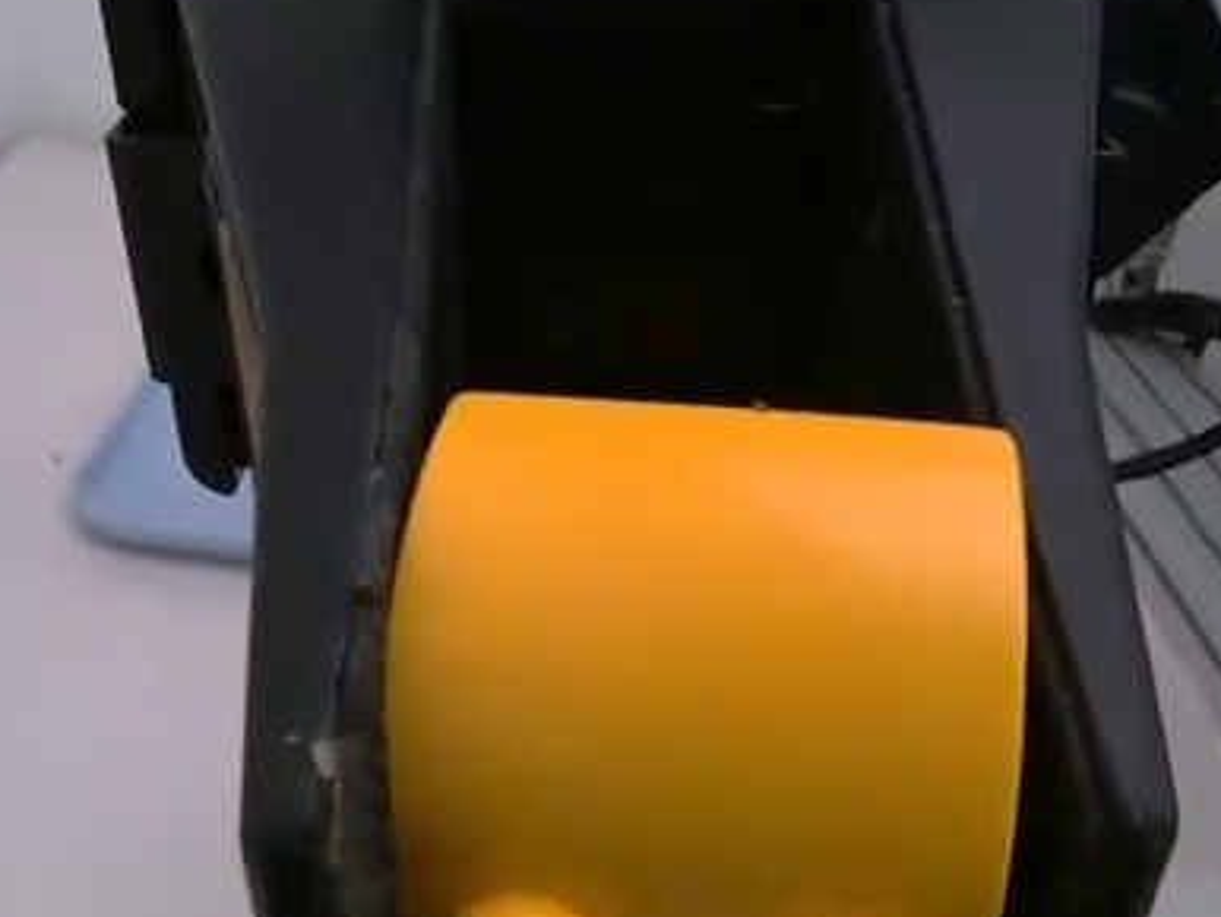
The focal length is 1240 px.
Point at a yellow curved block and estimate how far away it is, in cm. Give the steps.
Pixel: (706, 649)
Edges: (392, 803), (1011, 823)
Span in pixels = √((1011 − 392)² + (823 − 803)²) = 619 px
True span ≈ 3.0 cm
Distance from the camera = focal length × true span / span in pixels = 1240 × 3.0 / 619 = 6.0 cm
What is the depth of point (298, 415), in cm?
6.7
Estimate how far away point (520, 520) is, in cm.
6.2
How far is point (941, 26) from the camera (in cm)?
9.6
